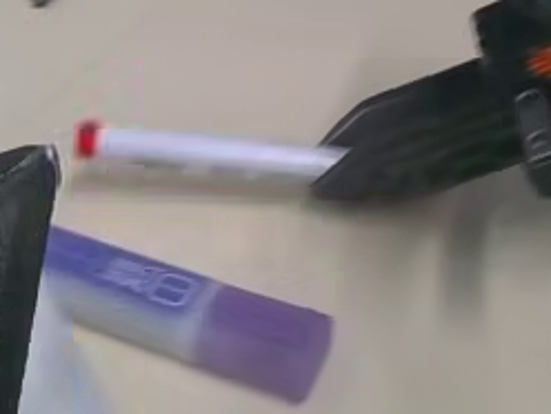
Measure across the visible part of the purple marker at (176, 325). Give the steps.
Physical span ≈ 2.4 cm
Edge pixels: (167, 354), (195, 275)
Span in the image = √((195 - 167)² + (354 - 275)²) = 84 px
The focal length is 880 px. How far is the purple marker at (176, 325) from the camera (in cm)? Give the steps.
Distance from the camera = focal length × physical span / span in the image = 880 × 2.4 / 84 = 25.1 cm
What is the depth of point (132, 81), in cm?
37.7
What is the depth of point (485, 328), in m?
0.263
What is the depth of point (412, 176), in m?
0.293
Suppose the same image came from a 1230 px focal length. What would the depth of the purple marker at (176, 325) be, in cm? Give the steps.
Distance from the camera = focal length × physical span / span in the image = 1230 × 2.4 / 84 = 35.1 cm
